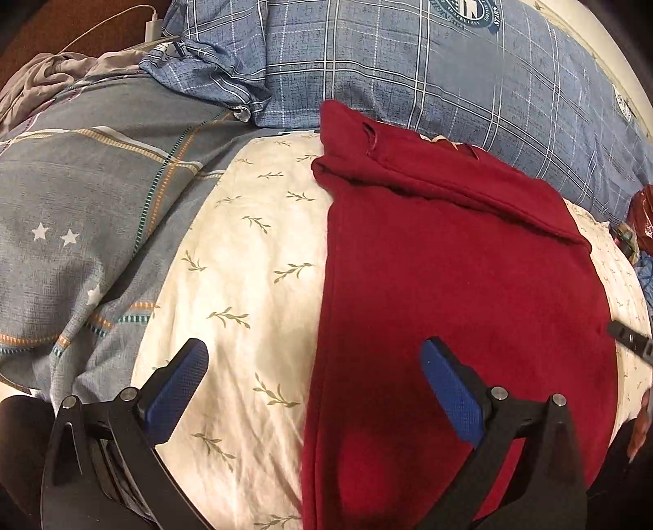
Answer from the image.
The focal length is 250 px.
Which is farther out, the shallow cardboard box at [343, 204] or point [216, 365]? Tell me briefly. There isn't a shallow cardboard box in this view.
How far is the blue plaid pillow at [408, 73] away from point [390, 164] (inches)? Tell me briefly. About 9.5 in.
how about point [230, 316], is it farther than 10 in from the camera No
How far is it from point [305, 267] over to point [374, 152] (inches)? Tell me briefly. About 4.8 in.
